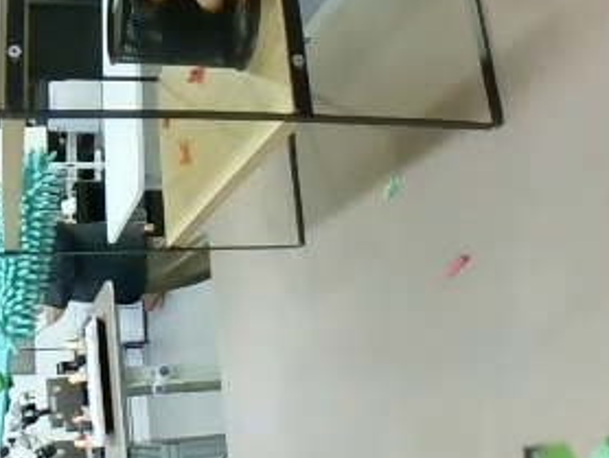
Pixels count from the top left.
Operator: Range to the spot at (174, 426), in cm? Leave out the unit.
Robot: 281.6
Operator: What depth does the camera see the spot at (231, 259) at, in cm? Leave out the unit.
Robot: 118.8
Operator: How do the spot at (270, 373) and the spot at (242, 158) compare, which is closer to the camera?
Robot: spot at (242, 158)
Operator: Measure the straight-line distance from the spot at (180, 345) to the spot at (493, 408). Answer in cm. Leave out the unit.
Robot: 342.0
Operator: Depth reading at the spot at (461, 202), in cm? Leave out the unit.
Robot: 60.6
Operator: Depth of the spot at (180, 345) from the viewer, in cm? Leave out the unit.
Robot: 387.3
